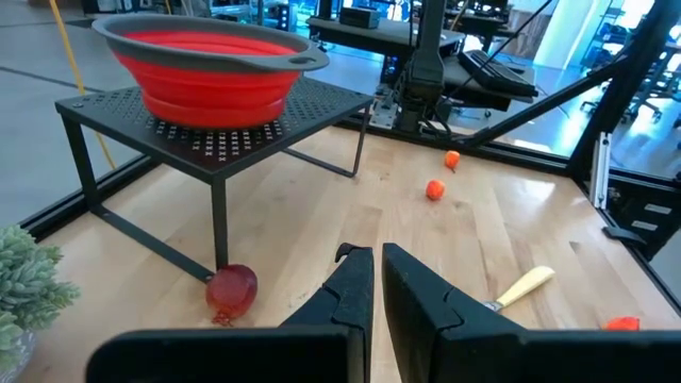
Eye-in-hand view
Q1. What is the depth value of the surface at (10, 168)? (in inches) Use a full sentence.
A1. In this image, the depth of the surface at (10, 168) is roughly 77.9 in.

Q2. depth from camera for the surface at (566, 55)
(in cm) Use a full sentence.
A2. Looking through the camera, the surface at (566, 55) is about 485.2 cm away.

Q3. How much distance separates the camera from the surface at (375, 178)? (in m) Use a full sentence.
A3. The camera is separated from the surface at (375, 178) by 0.595 m.

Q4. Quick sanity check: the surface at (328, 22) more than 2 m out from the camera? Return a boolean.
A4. False

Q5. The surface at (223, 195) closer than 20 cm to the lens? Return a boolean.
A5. False

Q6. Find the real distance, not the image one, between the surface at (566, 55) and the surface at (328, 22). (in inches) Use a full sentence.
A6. A string stretched from the surface at (566, 55) to the surface at (328, 22) would measure 199.0 in.

